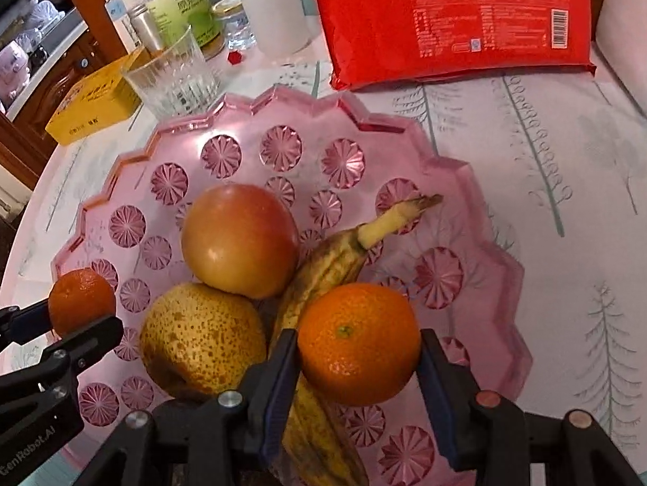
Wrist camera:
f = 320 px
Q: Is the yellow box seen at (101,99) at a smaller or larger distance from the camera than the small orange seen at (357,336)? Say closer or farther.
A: farther
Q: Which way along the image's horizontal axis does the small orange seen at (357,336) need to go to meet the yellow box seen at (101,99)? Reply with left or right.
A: left
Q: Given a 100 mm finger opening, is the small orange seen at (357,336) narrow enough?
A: yes
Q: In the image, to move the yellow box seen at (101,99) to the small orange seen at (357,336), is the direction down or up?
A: down
